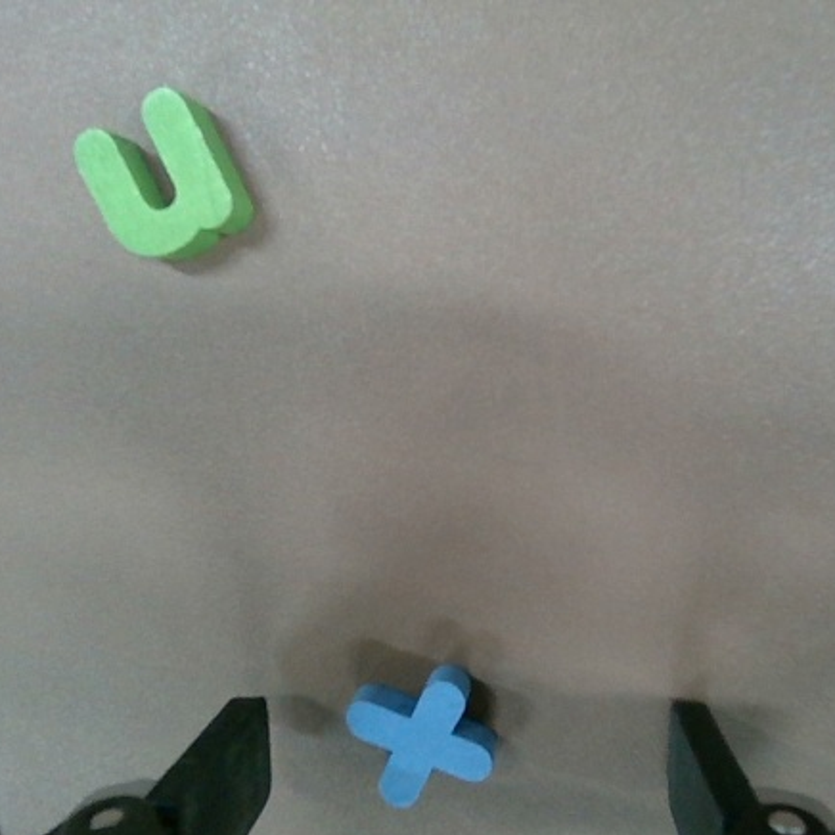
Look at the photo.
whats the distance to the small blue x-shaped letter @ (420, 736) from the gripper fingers 0.027 meters
